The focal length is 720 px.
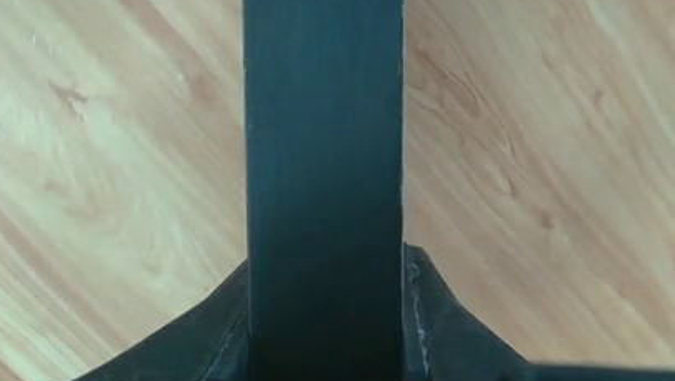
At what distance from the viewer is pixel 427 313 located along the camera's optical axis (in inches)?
3.98

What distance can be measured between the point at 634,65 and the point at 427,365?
1.329ft

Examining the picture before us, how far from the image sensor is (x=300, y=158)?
0.297 feet

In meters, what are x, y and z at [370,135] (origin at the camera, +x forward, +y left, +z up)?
(0.089, -0.004, 0.007)

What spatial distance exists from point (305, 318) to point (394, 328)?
0.01 metres

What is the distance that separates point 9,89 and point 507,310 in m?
0.32

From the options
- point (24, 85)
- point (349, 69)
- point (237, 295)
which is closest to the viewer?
point (349, 69)

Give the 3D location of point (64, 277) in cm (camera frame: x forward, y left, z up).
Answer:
(42.2, 15.9, -5.0)

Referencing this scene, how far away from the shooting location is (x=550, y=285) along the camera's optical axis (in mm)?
450

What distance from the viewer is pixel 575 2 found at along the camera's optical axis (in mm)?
427

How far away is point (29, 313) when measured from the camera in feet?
1.39

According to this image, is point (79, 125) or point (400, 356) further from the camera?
point (79, 125)

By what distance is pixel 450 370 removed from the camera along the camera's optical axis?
0.264 ft

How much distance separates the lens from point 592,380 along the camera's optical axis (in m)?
0.03

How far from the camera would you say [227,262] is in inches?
16.90

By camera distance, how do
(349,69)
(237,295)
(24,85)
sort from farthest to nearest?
(24,85)
(237,295)
(349,69)

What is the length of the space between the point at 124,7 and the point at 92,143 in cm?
8.0

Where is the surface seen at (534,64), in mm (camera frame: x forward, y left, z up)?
(429, -120, 77)

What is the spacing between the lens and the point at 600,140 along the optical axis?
440 mm

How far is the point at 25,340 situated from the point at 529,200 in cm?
31.3

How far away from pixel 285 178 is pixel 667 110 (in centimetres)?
41.4

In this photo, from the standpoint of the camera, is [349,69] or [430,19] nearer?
[349,69]

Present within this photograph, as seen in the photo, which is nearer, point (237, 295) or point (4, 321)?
point (237, 295)
